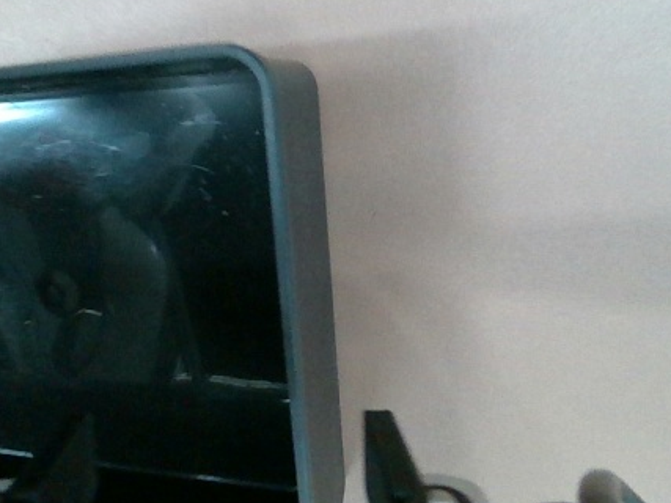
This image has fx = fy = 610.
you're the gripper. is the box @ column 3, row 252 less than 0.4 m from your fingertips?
Yes.
